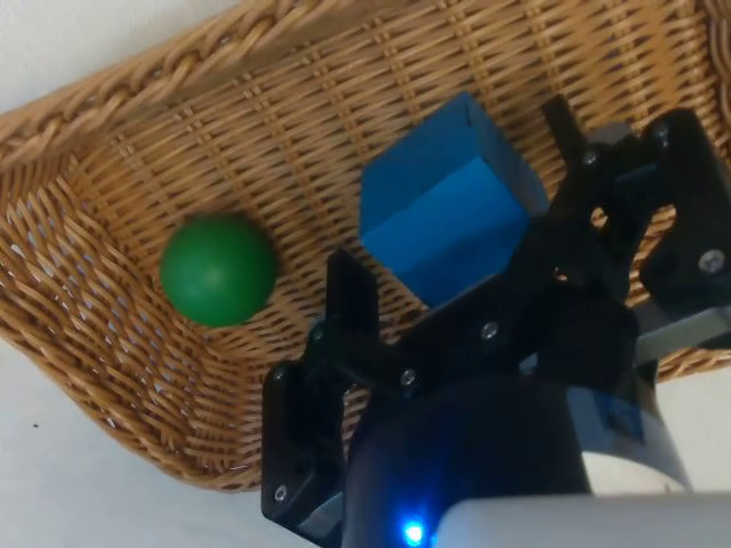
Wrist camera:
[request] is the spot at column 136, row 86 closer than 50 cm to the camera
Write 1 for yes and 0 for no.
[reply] 1
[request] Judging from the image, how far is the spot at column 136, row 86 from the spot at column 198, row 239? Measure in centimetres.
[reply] 6.5
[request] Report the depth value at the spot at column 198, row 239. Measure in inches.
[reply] 10.0
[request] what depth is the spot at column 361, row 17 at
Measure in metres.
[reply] 0.231
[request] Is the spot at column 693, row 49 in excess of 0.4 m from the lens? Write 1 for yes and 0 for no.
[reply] 0
